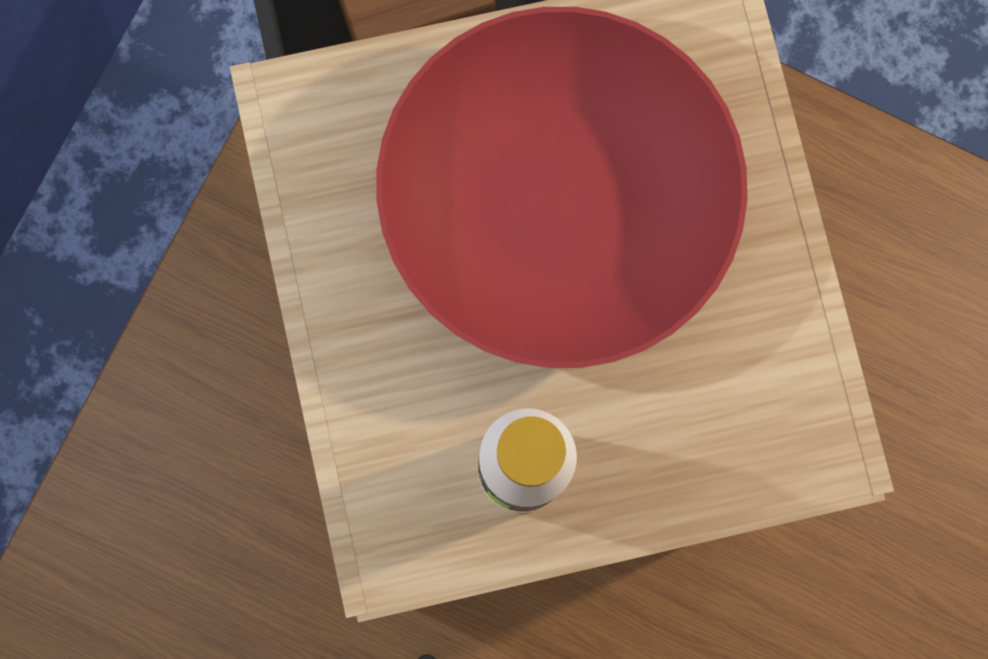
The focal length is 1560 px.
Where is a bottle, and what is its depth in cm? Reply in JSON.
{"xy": [526, 460], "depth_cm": 67.4}
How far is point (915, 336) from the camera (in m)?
1.322
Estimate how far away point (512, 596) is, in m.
1.282
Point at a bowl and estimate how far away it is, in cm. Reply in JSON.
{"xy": [561, 187], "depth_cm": 81.6}
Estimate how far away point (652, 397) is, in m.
0.804
